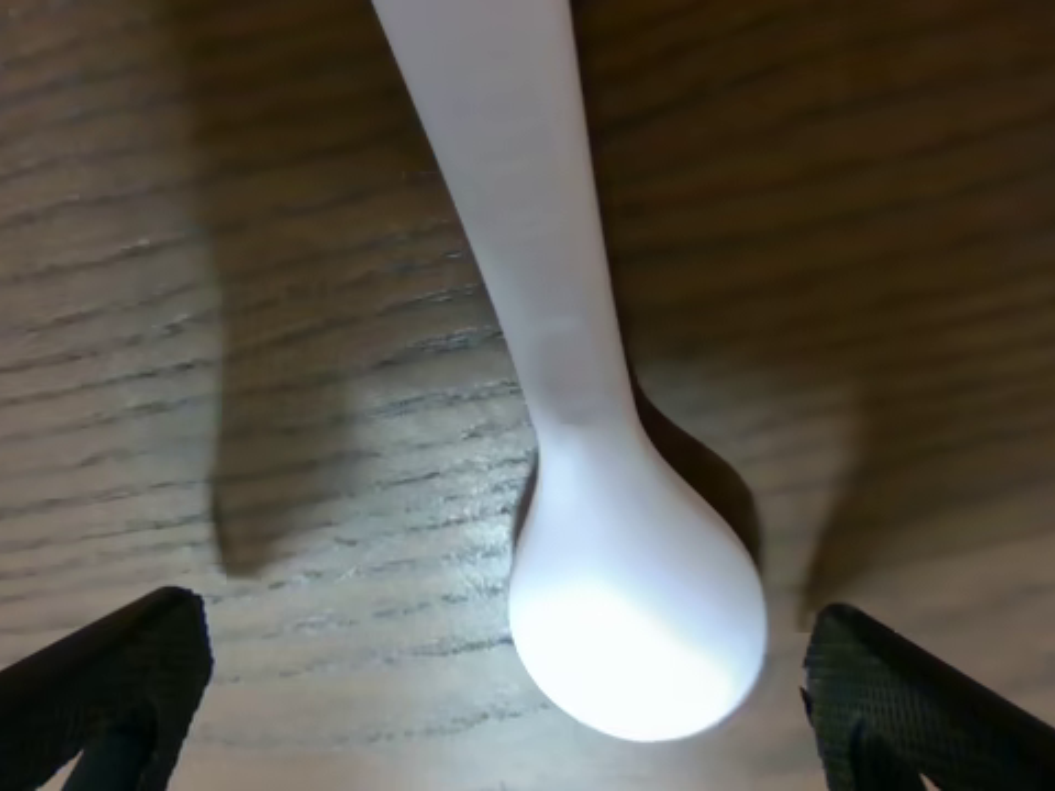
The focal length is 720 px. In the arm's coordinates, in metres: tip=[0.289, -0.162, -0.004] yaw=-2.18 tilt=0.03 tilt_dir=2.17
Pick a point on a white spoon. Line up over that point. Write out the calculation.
White spoon: pixel (636, 607)
Where the gripper would land: (500, 625)
Offset right in the image ≈ 0.018 m
Offset up in the image ≈ 0.008 m
Image right, in the arm's axes = (cos(yaw), sin(yaw)) = (cos(-2.18), sin(-2.18)) = (-0.572, -0.820)
Image up, in the arm's axes = (-sin(yaw), cos(yaw)) = (0.820, -0.572)
Move = offset right × image right + offset up × image up = 0.018 × (-0.572, -0.820) + 0.008 × (0.820, -0.572) = (-0.004, -0.019) m
Target = tip + move = (0.289, -0.162) + (-0.004, -0.019) = (0.285, -0.181) m
Length of the move = √((-0.004)² + (-0.019)²) = 0.019 m
Lined up to begin with (within 0.02 m)? 0.019 < 0.02, so yes
